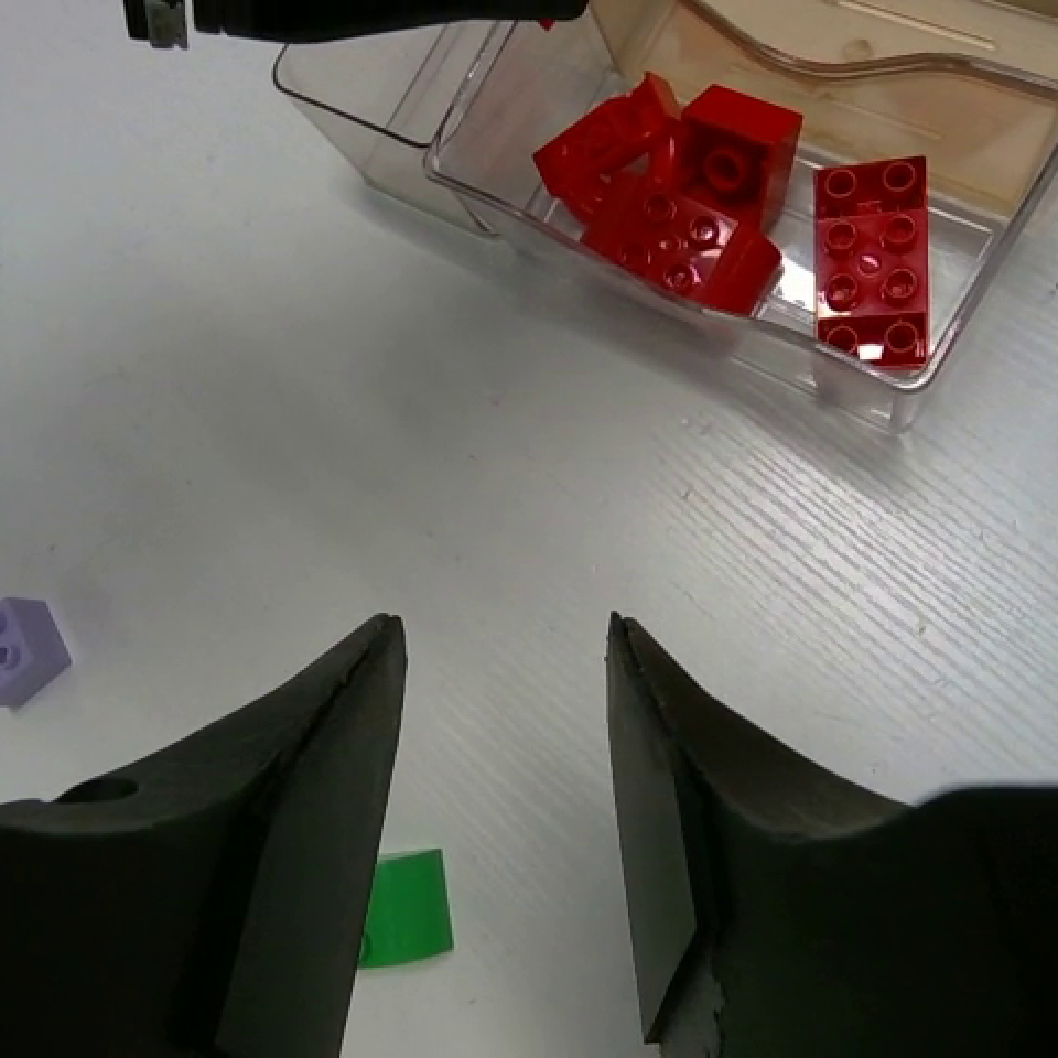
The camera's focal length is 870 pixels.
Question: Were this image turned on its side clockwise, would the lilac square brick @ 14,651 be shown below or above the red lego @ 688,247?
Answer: above

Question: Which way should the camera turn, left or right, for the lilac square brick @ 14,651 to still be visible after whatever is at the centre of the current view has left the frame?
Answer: left

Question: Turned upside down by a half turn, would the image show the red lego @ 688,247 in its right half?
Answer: no

